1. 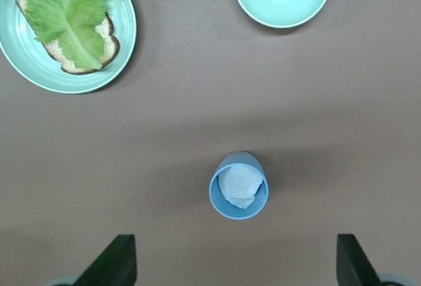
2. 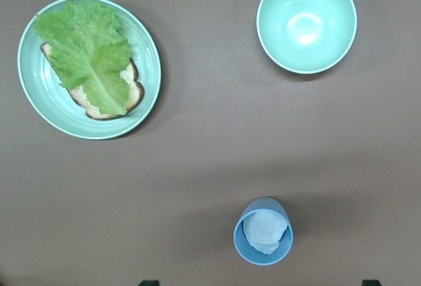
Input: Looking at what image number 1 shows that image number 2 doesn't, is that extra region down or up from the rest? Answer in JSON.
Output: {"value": "down"}
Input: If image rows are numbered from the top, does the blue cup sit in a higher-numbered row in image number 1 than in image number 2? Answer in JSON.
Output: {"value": "no"}
